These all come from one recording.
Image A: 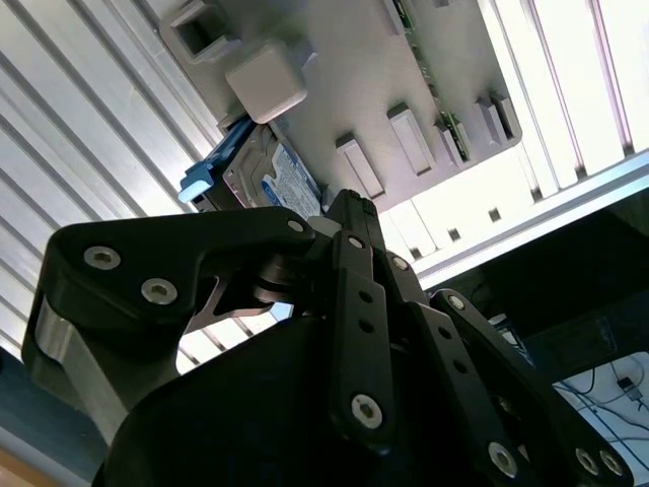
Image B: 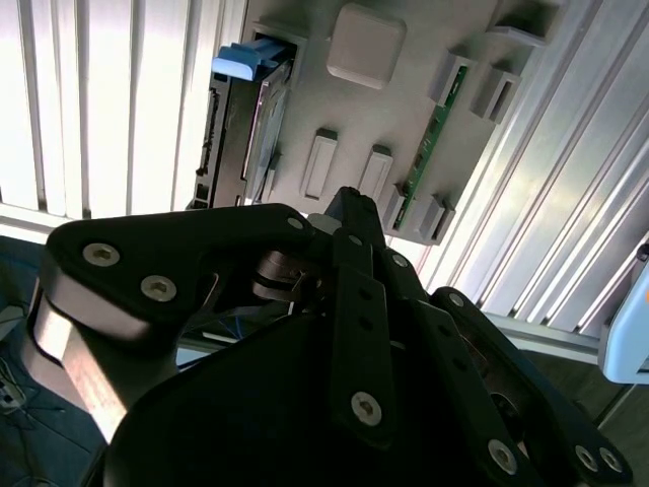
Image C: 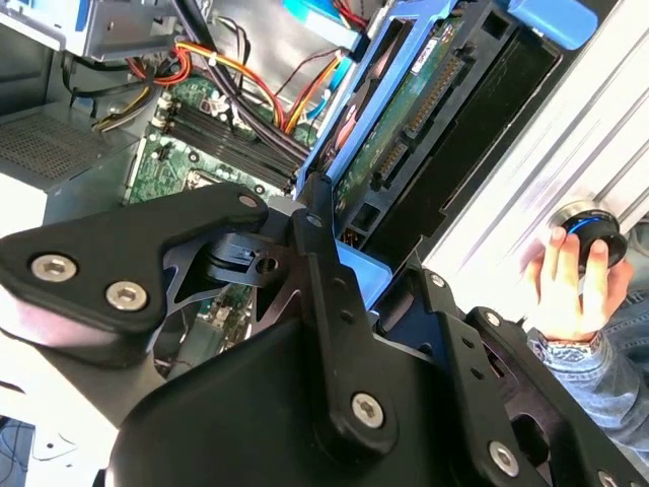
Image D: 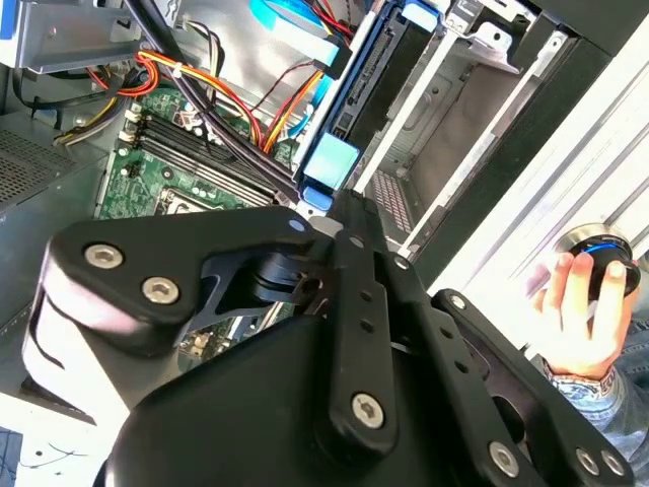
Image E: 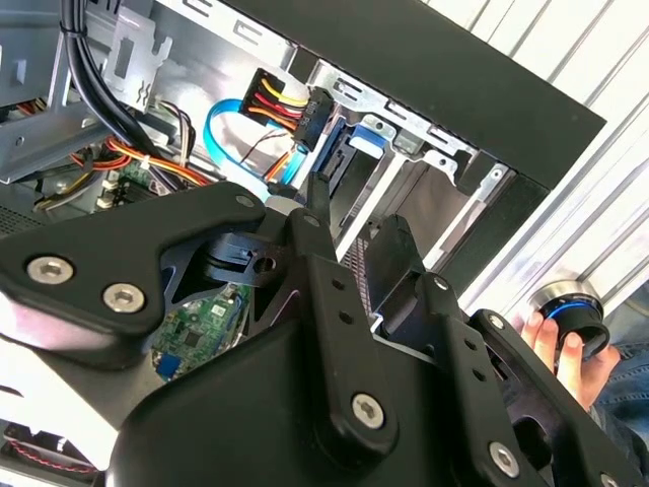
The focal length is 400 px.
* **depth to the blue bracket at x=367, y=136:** 19.0cm
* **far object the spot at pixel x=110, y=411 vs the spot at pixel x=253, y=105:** the spot at pixel x=253, y=105
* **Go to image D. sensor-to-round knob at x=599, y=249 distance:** 37.8cm
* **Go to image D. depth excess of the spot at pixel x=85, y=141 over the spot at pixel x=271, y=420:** 31.2cm
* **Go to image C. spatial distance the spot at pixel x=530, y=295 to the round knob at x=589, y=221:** 10.0cm
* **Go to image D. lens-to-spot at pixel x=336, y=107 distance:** 21.6cm
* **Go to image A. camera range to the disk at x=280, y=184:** 25.4cm
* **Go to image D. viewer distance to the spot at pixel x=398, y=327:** 10.6cm
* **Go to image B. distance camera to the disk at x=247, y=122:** 17.7cm
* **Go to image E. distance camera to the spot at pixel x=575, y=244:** 38.7cm
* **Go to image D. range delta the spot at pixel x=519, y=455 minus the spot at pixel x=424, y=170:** -26.6cm
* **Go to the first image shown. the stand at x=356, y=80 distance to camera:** 30.3cm
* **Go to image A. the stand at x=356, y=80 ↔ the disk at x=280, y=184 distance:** 11.1cm
